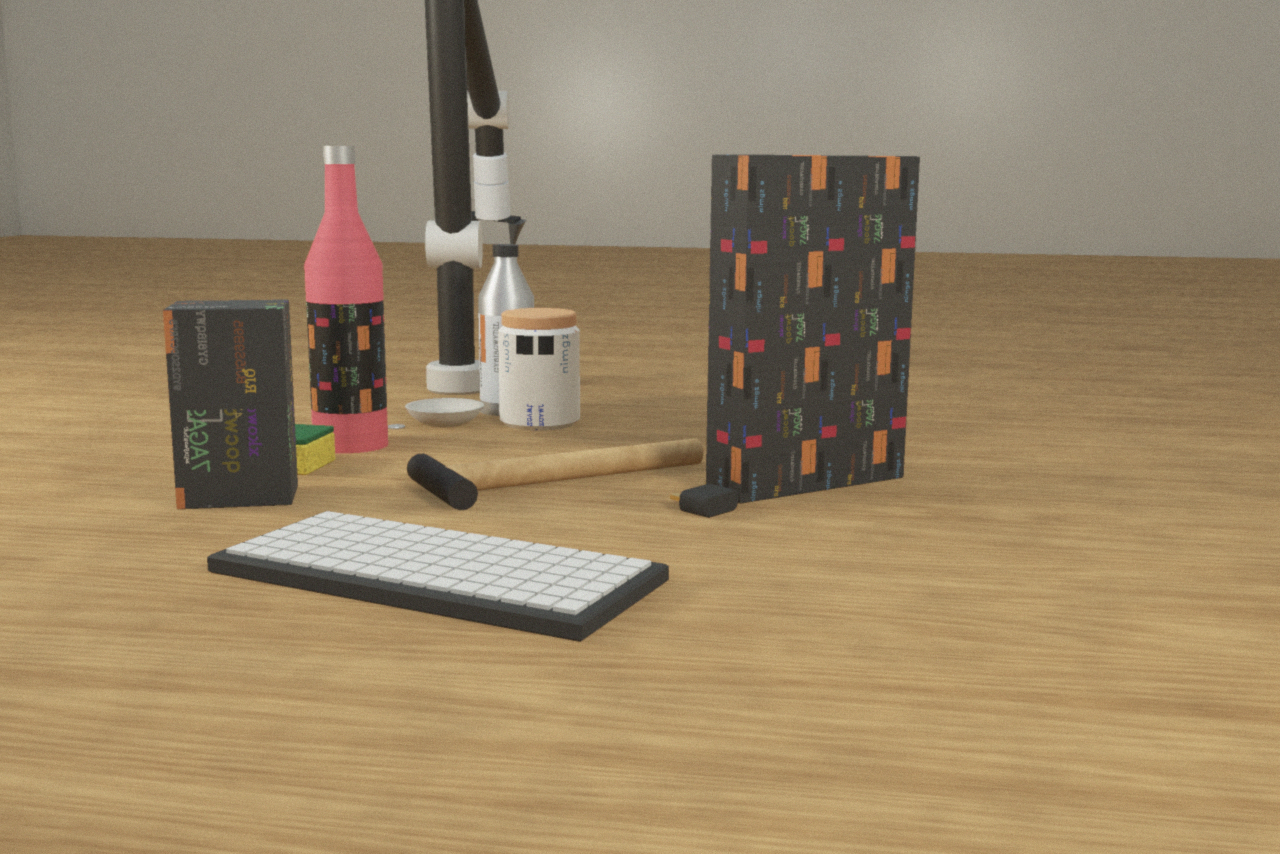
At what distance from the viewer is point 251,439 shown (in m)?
1.070

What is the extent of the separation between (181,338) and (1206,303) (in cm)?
230.6

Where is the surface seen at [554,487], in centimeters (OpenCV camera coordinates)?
(-7.7, 5.5, 115.3)

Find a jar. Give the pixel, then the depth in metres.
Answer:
[539, 369], 1.374 metres

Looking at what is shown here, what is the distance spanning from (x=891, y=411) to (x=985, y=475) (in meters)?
0.119

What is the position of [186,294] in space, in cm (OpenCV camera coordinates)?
(-97.2, -28.4, 273.6)

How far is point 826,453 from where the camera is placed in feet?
3.748

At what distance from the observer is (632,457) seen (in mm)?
1195

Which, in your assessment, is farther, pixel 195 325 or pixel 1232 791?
pixel 195 325

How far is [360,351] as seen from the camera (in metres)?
1.264

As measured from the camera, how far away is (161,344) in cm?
200.8

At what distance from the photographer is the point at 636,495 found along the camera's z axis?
1128 millimetres

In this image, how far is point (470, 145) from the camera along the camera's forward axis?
4.372m

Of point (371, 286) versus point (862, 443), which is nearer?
point (862, 443)

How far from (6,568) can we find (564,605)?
1.390 ft

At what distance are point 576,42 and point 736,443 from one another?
3.415 m

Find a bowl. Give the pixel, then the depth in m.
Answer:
[444, 419], 1.386 m

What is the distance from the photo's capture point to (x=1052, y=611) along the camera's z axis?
844 millimetres

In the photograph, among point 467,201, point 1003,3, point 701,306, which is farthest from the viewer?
point 1003,3
